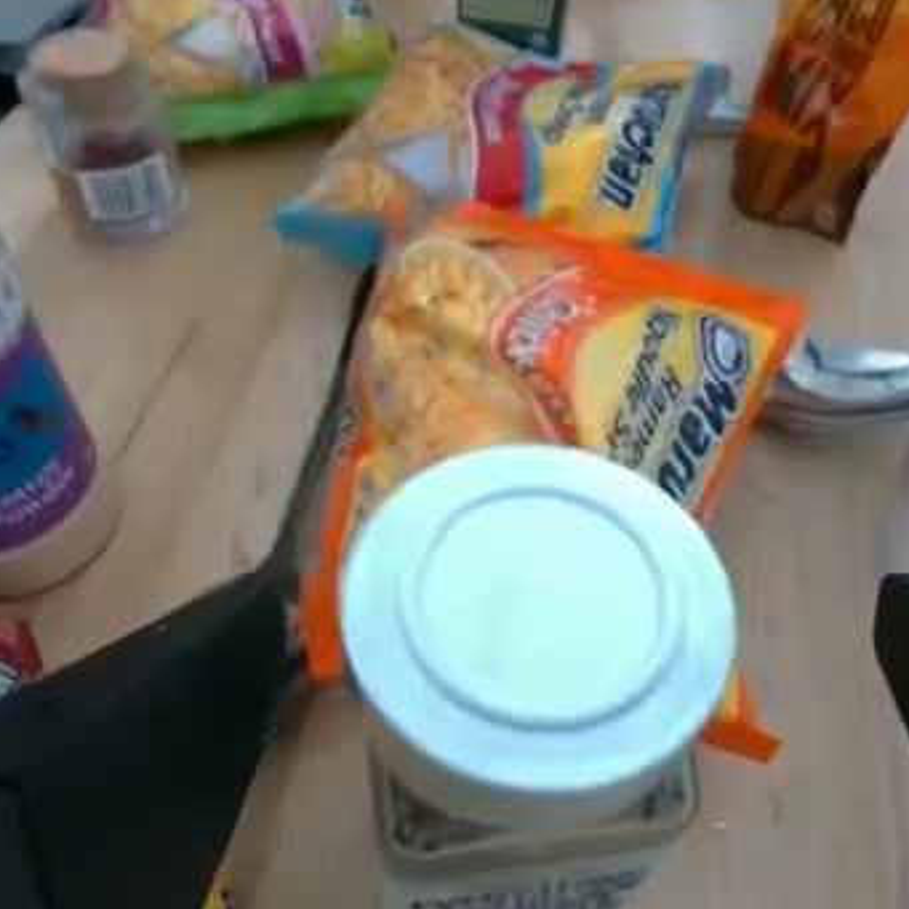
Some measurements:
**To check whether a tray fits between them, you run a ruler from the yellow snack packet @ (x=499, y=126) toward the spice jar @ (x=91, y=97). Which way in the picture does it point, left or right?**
left

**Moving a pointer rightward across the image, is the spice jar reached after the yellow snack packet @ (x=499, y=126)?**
no

